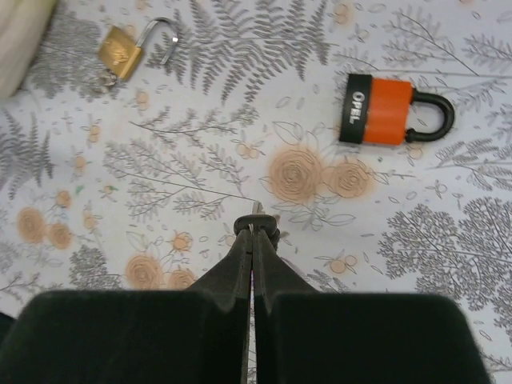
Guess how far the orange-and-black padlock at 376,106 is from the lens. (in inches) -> 8.0 in
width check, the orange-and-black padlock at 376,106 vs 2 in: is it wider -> no
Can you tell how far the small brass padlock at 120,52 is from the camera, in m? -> 0.270 m
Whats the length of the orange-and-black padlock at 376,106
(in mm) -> 72 mm
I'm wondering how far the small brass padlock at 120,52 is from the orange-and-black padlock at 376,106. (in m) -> 0.217 m
